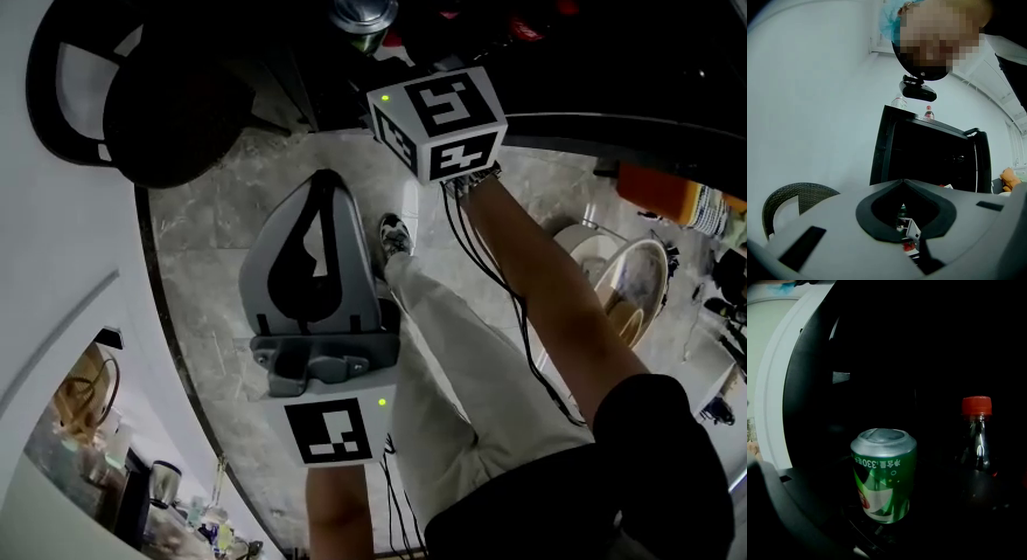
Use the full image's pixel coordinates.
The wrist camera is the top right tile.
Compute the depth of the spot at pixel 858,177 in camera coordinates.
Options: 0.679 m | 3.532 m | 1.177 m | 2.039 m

0.679 m

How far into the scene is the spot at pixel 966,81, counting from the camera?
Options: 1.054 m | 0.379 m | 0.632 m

1.054 m

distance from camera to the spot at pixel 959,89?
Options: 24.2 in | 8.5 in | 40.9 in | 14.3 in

40.9 in

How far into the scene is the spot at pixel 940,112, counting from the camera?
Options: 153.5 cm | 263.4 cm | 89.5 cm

89.5 cm

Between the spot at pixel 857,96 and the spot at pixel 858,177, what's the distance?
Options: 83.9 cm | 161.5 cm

83.9 cm

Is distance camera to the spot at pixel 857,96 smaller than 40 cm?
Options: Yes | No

No

